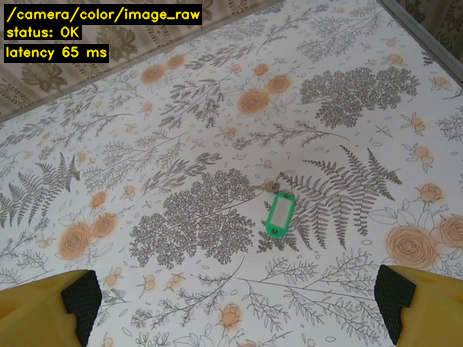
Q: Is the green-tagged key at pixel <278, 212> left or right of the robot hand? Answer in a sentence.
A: For alignment with the green-tagged key at pixel <278, 212>, the direction of travel is right.
